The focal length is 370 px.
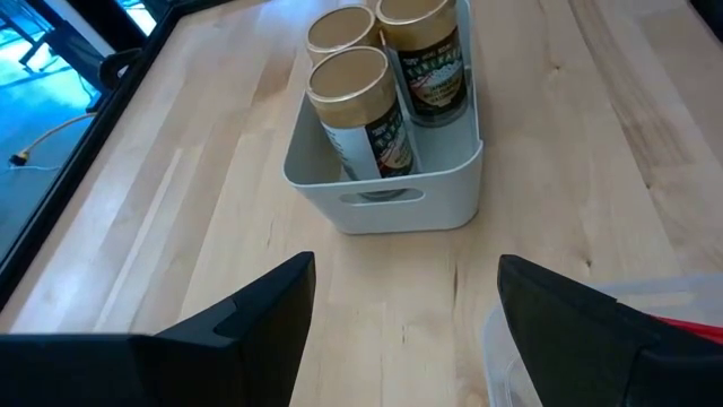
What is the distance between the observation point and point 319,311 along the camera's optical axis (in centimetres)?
28.4

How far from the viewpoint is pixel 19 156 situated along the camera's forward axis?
100.92 inches

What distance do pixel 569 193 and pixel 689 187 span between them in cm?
7.5

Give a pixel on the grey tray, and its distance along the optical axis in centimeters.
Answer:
(384,209), 26.3 centimeters

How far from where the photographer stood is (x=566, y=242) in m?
0.26

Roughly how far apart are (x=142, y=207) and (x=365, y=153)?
0.30 meters

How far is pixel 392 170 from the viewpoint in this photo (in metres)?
0.29

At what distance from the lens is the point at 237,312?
6.9 cm

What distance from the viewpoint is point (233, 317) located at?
0.220 feet

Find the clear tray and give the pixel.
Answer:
(514, 378)

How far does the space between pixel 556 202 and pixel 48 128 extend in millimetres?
3530

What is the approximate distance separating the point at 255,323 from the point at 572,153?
0.30 m

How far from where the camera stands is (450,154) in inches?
12.75

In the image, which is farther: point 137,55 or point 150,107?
point 137,55

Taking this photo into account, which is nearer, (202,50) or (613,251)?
(613,251)

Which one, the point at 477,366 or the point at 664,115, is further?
the point at 664,115

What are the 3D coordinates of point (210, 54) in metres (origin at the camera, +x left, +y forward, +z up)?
(0.243, 0.574, 0.242)

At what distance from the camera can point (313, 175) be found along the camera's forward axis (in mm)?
296

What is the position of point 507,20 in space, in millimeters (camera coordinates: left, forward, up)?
(-159, 403, 208)
